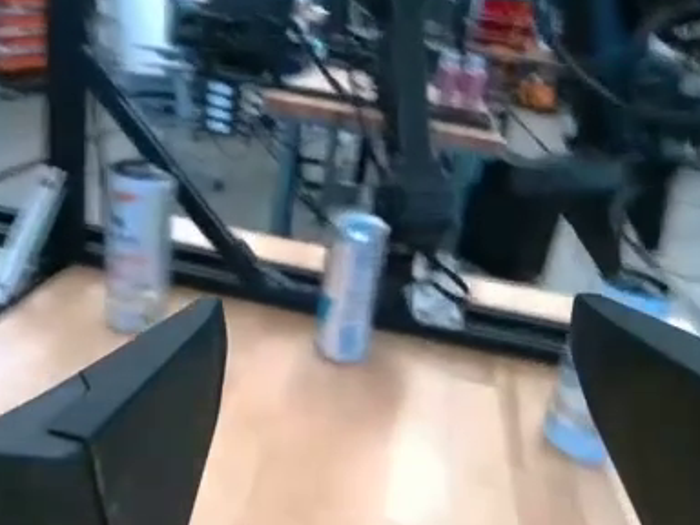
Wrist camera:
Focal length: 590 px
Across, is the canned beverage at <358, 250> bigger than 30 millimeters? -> yes
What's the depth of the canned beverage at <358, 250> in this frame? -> about 20.5 inches
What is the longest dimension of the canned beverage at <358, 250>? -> about 5.6 inches
